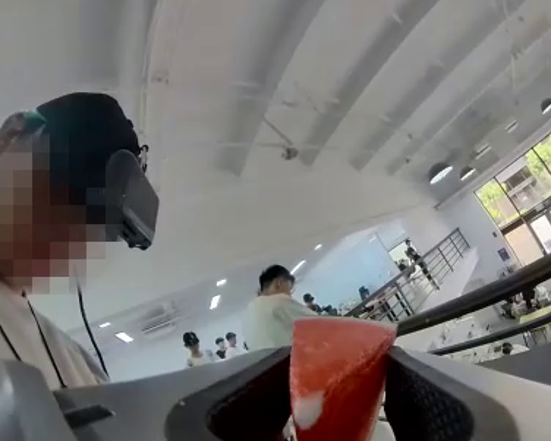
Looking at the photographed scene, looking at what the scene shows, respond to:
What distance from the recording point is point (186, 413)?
4.7 centimetres

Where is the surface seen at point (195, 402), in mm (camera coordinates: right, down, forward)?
(-25, 49, 51)

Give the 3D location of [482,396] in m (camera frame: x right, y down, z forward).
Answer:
(0.052, 0.047, 0.031)

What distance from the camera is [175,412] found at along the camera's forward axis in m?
0.047

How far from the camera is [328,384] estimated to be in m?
0.064

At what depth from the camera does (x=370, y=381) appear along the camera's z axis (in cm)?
6.8

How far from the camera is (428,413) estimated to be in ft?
0.146

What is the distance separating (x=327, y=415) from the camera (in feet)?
0.203

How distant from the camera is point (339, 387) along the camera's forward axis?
64 millimetres

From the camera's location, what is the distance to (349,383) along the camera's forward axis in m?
0.065

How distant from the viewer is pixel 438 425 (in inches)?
1.51

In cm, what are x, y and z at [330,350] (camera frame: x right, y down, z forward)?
(1.9, 5.1, 7.6)
